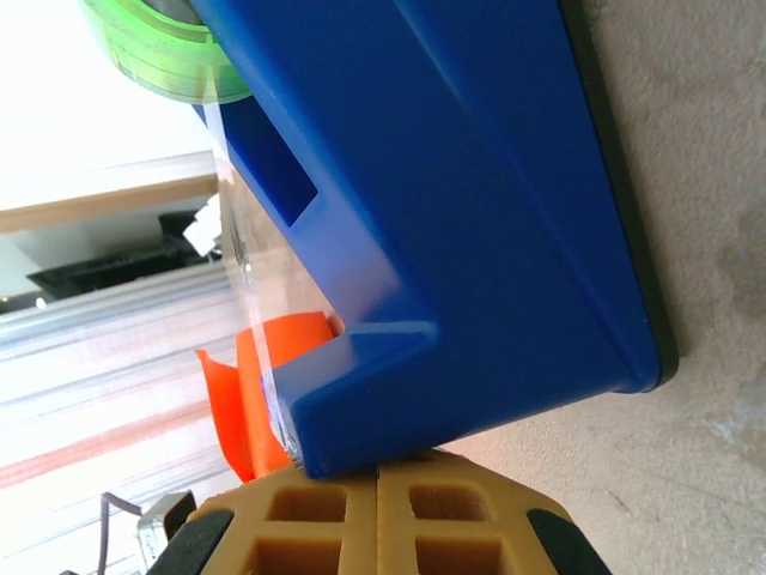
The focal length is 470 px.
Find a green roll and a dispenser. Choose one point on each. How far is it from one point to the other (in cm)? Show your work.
Green roll: at (156, 48), depth: about 7.8 cm
Dispenser: at (456, 216), depth: about 7.2 cm
Difference in the image plane: about 5.7 cm
Depth difference = 7.8 - 7.2 = 0.6 cm
Total distance = sqrt(difference in the image plane^2 + depth difference^2) = sqrt(5.7^2 + 0.6^2) = 5.7 cm
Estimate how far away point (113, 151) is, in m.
0.597
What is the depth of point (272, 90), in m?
0.068
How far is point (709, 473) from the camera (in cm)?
8.5
